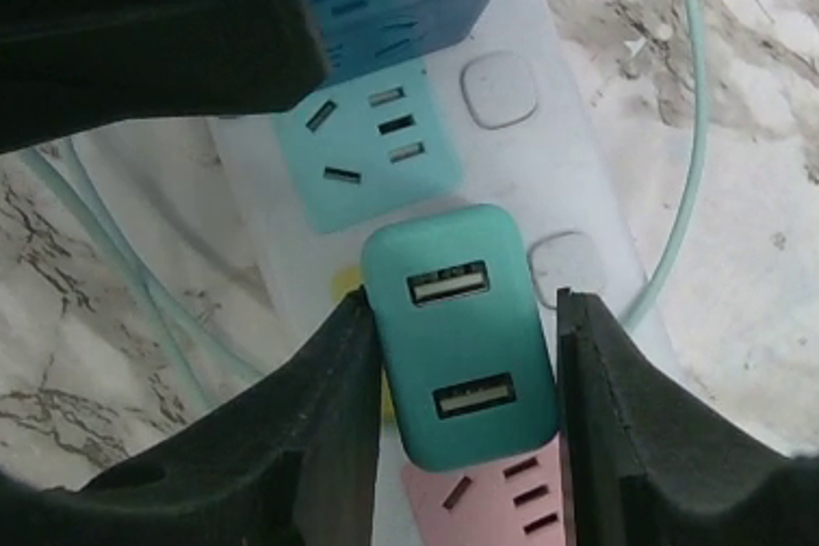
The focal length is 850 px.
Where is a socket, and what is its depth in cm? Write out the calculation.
Pixel: (367, 144)
Edges: (290, 175), (441, 120)
Size in the image = sqrt((441 - 290)^2 + (175 - 120)^2) = 161 px
Real size: about 3.4 cm
Distance from the camera = focal length * real size / size in the image = 850 * 3.4 / 161 = 18.0 cm
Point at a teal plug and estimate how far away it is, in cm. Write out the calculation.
Pixel: (449, 282)
Edges: (433, 217), (488, 460)
Size in the image = sqrt((488 - 433)^2 + (460 - 217)^2) = 249 px
Real size: about 3.8 cm
Distance from the camera = focal length * real size / size in the image = 850 * 3.8 / 249 = 13.0 cm
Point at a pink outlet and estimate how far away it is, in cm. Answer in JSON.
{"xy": [486, 516], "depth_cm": 18.2}
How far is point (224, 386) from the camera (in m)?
0.20
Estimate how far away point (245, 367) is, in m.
0.20
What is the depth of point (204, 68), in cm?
10.7
